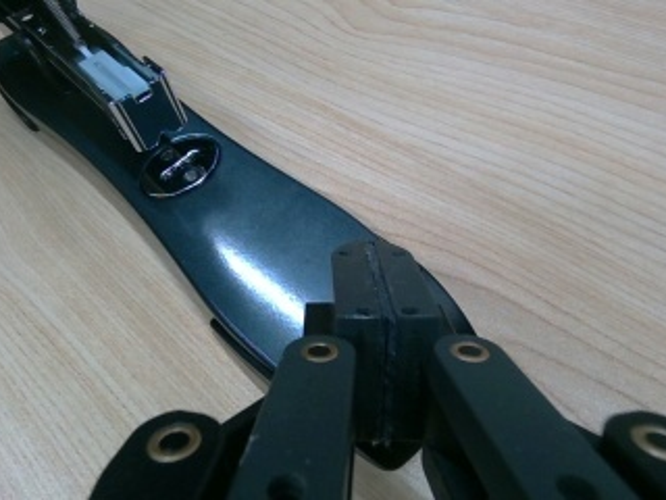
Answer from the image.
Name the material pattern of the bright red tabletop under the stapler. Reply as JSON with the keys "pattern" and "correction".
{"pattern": "wood grain", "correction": "The tabletop is light tan, not bright red."}
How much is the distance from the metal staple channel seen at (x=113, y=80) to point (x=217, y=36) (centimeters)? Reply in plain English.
About 10.2 cm, straight-line.
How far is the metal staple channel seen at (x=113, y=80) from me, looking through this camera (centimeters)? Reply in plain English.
Looks like 12.5 cm.
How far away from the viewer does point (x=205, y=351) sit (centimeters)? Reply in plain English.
Close to 12.7 cm.
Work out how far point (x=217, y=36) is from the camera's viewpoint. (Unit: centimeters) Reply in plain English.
Its depth is about 21.1 cm.
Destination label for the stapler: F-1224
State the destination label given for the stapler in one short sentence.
The stapler's destination label is F-1224.
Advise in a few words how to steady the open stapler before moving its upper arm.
Hold its base firmly down.
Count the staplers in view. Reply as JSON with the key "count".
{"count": 1}
